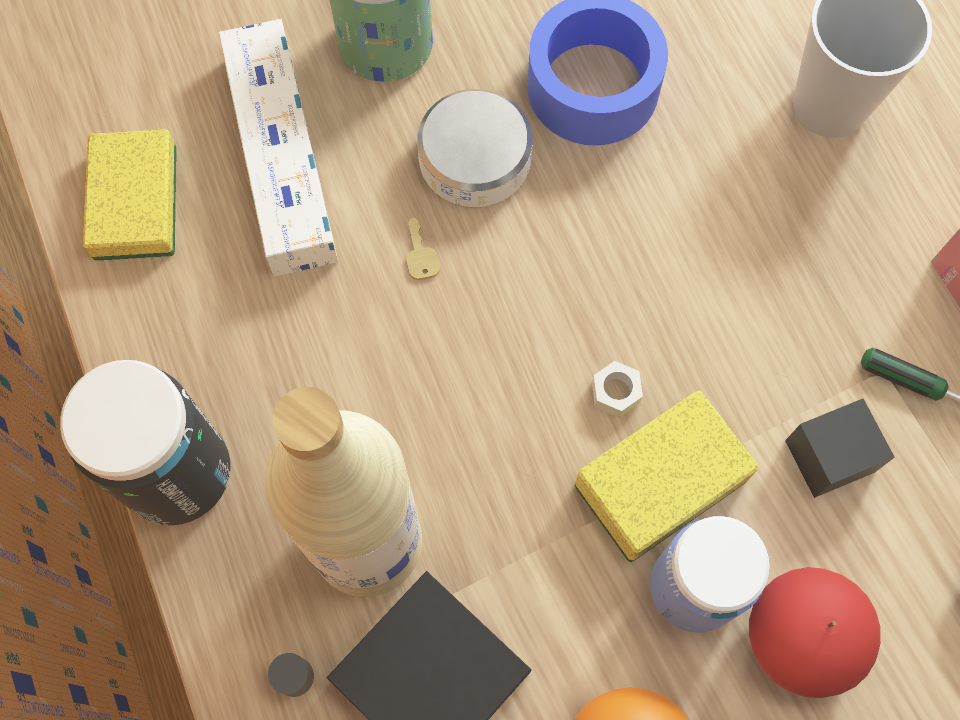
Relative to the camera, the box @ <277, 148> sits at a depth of 0.884 m.
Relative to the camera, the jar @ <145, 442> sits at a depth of 0.708 m.
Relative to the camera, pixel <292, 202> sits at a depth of 0.870 m.
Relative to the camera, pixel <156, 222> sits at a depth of 0.878 m.
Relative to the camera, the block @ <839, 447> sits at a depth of 0.804 m.
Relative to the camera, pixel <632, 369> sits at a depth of 0.850 m.
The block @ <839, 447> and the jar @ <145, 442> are 0.444 m apart.
